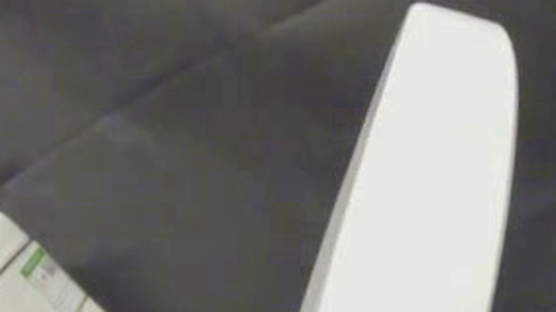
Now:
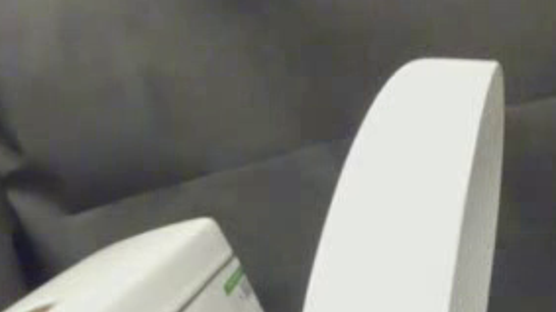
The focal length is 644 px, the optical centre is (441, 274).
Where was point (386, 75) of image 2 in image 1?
[151, 28]
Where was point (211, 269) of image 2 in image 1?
[5, 257]
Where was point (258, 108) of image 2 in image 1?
[45, 94]
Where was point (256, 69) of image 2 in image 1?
[33, 59]
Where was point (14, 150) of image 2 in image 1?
out of view
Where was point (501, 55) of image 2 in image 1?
out of view
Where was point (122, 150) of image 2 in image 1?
out of view
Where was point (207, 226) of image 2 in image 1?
out of view
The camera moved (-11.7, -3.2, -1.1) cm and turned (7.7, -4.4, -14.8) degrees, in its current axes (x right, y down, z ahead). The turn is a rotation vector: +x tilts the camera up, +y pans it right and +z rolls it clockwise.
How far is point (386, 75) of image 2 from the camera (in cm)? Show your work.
Match in image 1: (151, 28)
Lens distortion: too large to triangulate
Depth by eye ≈ 61.5 cm
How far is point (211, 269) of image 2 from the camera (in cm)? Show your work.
Match in image 1: (5, 257)
Lens distortion: too large to triangulate
Depth by eye ≈ 42.7 cm
